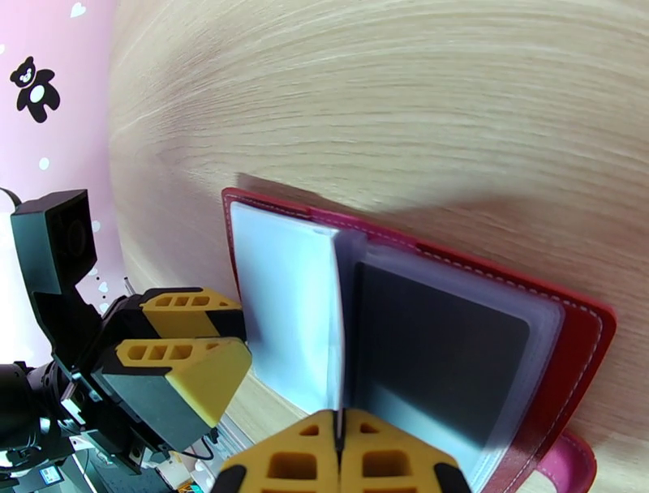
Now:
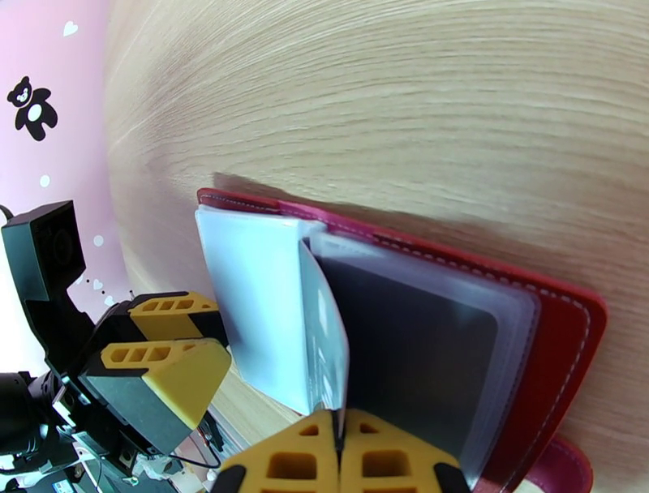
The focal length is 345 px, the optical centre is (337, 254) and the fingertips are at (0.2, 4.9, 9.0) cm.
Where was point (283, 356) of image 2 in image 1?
[303, 355]
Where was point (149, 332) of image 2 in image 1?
[163, 328]
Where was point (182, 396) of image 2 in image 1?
[205, 395]
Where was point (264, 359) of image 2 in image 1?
[282, 358]
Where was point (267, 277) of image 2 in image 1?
[300, 282]
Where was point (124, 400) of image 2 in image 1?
[142, 399]
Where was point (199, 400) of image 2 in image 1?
[220, 399]
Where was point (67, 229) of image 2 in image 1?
[82, 219]
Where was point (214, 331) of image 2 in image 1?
[234, 329]
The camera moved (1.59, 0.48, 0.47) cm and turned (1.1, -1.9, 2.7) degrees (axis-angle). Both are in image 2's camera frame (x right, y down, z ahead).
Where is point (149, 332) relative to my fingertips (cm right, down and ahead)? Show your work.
In image 1: (163, 328)
Lens distortion: too large to triangulate
Estimated depth ≈ 16.4 cm
Right of the camera ≈ -10.4 cm
Down from the camera ≈ 4.3 cm
Offset = (right, down, depth) - fingertips = (-10.4, 4.3, 16.4) - (0.2, 4.9, 9.0) = (-10.6, -0.6, 7.4) cm
Between the fingers? no
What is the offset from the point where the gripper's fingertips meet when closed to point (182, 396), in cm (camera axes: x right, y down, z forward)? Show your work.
In image 1: (205, 395)
Lens distortion: too large to triangulate
Estimated depth ≈ 12.5 cm
Right of the camera ≈ -6.6 cm
Down from the camera ≈ 6.0 cm
Offset = (right, down, depth) - fingertips = (-6.6, 6.0, 12.5) - (0.2, 4.9, 9.0) = (-6.8, 1.1, 3.5) cm
Between the fingers? no
